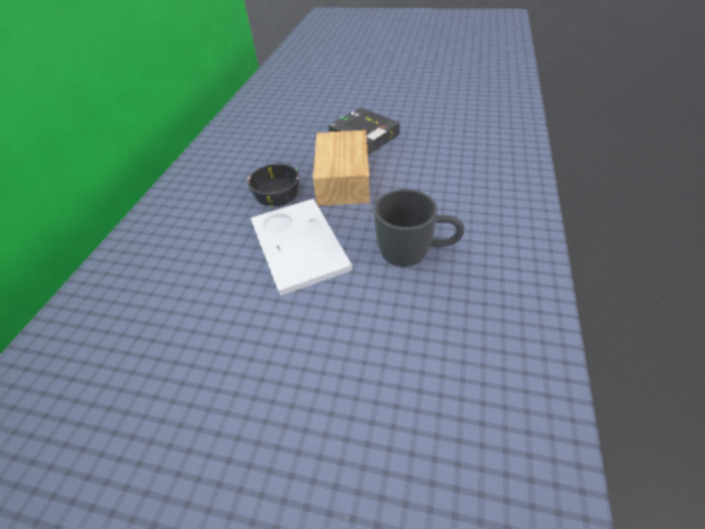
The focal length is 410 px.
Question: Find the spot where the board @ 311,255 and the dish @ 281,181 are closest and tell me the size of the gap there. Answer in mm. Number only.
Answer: 16

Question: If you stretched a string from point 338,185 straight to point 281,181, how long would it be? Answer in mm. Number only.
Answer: 113

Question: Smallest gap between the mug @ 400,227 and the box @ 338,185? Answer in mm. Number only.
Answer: 69

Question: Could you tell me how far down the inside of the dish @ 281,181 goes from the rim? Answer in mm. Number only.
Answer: 23

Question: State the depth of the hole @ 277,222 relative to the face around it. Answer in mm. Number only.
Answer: 8

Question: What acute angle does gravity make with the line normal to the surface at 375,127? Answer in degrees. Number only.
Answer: 1

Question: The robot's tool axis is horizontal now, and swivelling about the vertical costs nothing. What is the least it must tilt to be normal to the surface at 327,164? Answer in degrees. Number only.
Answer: 90

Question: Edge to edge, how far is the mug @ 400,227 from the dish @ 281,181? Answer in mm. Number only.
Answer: 151

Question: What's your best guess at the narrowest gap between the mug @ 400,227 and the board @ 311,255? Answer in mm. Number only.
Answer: 41

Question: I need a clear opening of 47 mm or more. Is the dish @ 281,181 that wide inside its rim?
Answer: Yep.

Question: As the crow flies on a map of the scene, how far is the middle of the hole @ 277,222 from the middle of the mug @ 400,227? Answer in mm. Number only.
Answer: 177

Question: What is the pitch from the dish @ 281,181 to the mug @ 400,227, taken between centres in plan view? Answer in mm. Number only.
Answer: 225

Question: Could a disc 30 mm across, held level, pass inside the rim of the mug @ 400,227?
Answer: Yep.

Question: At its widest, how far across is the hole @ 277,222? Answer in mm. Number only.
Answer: 42

